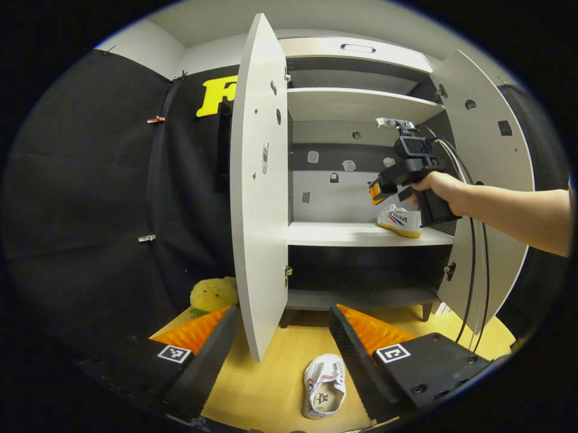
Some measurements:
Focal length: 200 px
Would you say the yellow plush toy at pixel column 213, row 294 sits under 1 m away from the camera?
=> Yes.
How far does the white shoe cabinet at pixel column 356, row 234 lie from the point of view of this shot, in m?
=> Somewhere near 0.492 m.
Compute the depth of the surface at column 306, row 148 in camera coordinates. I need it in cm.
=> The camera is 68.9 cm from the surface at column 306, row 148.
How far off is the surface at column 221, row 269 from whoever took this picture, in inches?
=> It's roughly 35.0 in from the lens.
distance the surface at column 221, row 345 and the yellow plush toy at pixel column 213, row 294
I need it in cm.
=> About 54.6 cm, straight-line.
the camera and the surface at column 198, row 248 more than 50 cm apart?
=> Yes.
